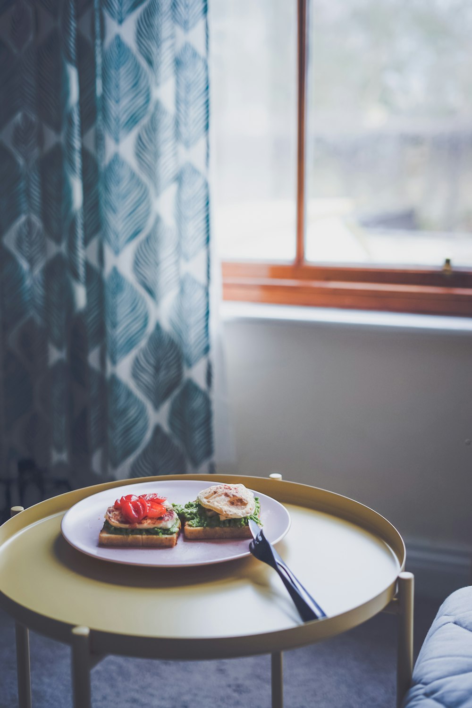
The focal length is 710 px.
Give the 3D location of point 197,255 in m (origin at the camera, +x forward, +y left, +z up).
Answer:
(1.98, 0.11, 0.27)

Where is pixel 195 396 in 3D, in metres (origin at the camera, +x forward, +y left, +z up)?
(2.05, 0.12, -0.12)

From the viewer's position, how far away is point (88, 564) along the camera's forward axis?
3.54ft

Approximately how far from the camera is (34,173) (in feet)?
6.86

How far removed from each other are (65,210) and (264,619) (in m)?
1.42

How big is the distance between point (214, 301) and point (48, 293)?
51 cm

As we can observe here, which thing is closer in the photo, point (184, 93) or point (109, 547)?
point (109, 547)

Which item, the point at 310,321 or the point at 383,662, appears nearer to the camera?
the point at 383,662

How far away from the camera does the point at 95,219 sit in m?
2.02

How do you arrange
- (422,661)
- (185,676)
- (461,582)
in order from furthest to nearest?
(461,582) → (185,676) → (422,661)

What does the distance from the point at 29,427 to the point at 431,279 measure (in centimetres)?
130

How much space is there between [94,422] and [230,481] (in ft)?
2.73

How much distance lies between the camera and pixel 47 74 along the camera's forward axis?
2.01 metres

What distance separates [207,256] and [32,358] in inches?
25.8

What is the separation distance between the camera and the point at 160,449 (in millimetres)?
2098

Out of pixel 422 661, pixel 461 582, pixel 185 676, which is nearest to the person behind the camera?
pixel 422 661

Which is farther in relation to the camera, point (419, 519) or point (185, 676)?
point (419, 519)

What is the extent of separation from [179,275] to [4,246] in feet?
1.85

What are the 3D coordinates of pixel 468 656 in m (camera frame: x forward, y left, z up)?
(1.00, -0.33, -0.43)

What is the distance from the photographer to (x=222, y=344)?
2.05 meters

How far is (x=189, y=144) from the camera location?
1934 millimetres

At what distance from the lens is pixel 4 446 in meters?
2.27

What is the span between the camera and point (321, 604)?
38.1 inches
